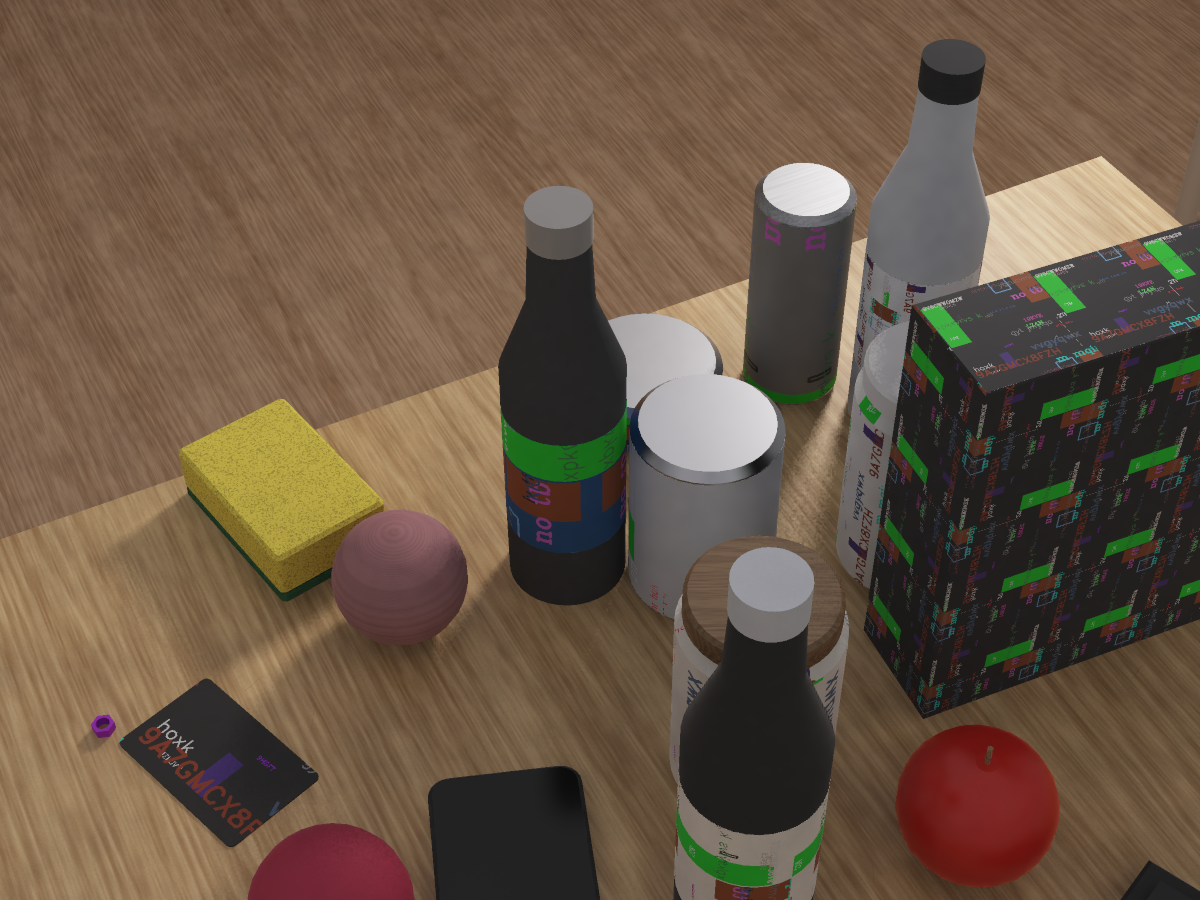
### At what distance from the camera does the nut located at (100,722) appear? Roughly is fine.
91 centimetres

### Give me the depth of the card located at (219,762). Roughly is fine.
89 centimetres

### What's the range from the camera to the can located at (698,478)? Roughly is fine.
87 centimetres

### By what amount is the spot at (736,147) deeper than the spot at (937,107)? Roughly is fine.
178 centimetres

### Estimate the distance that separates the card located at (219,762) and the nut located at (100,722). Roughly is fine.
6 centimetres

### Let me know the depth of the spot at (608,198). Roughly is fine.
260 centimetres

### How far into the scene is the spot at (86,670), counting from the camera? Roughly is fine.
93 centimetres

